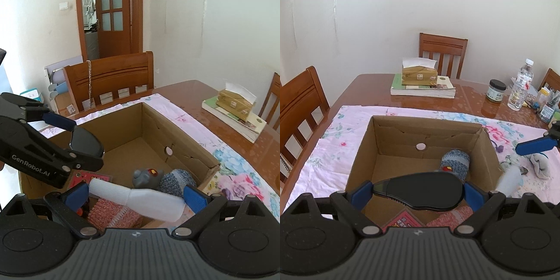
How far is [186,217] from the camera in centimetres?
26.8

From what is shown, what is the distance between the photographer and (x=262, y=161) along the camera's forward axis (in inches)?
14.66

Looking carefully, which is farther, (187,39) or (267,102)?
(187,39)

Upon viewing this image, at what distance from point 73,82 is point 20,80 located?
1.29 meters

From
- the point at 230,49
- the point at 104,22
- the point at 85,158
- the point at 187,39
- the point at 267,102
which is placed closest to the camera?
the point at 85,158

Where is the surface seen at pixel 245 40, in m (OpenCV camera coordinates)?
(0.825, -0.790, 0.864)

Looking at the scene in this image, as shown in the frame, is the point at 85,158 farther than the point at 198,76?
No

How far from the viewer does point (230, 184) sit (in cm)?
32.3

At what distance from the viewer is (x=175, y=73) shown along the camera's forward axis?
170.9 cm

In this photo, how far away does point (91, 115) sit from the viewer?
1.619 feet

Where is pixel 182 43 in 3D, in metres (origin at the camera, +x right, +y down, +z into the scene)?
(0.447, -1.010, 1.422)

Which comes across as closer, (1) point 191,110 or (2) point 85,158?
(2) point 85,158

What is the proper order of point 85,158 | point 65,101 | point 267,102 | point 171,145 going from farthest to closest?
point 65,101
point 267,102
point 171,145
point 85,158

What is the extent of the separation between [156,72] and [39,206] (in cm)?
215.3

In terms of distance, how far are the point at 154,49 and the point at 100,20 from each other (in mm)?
1028

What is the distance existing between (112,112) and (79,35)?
1581mm

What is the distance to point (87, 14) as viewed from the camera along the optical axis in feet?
8.53

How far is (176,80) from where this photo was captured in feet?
5.75

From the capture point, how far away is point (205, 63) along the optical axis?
1308 millimetres

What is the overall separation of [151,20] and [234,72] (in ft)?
4.00

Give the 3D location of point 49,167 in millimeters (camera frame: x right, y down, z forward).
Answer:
(-69, 21, 109)

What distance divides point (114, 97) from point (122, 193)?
2.040 feet

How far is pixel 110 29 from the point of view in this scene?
1922 mm
